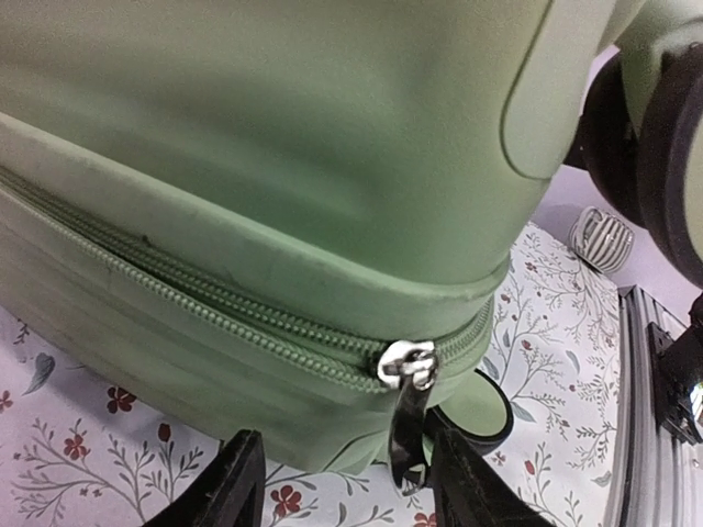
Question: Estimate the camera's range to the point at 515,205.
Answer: 67 millimeters

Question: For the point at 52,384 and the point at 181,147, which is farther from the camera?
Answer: the point at 52,384

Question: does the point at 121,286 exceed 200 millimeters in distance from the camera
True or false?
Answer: false

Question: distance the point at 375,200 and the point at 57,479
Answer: 181 millimeters

